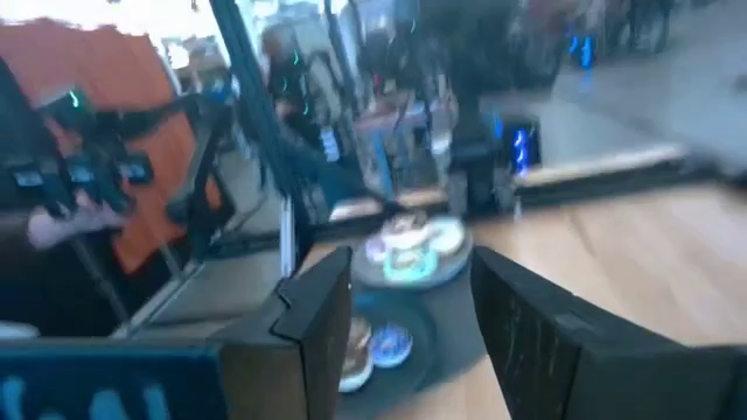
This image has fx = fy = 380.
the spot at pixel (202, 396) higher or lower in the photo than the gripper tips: Lower.
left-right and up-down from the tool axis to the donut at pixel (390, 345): Right 1 cm; down 24 cm.
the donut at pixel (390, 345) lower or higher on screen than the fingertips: Lower.
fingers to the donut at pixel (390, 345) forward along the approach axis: 25 cm.
